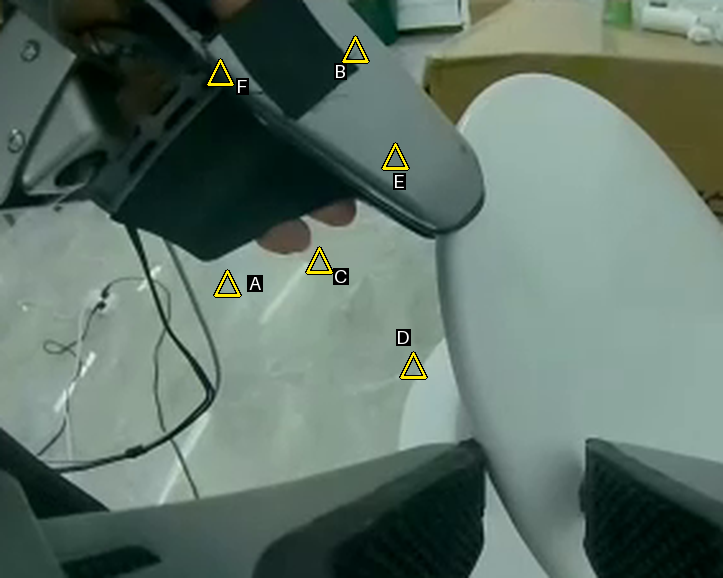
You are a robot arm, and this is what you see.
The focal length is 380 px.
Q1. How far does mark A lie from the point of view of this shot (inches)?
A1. 55.3

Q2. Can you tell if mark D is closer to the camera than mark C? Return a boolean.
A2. true

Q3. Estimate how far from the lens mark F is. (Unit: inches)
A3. 3.4

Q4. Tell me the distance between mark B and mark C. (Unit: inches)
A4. 49.2

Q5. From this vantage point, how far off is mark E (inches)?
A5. 3.8

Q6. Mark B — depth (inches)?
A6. 3.4

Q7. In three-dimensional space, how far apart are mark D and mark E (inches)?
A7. 33.5

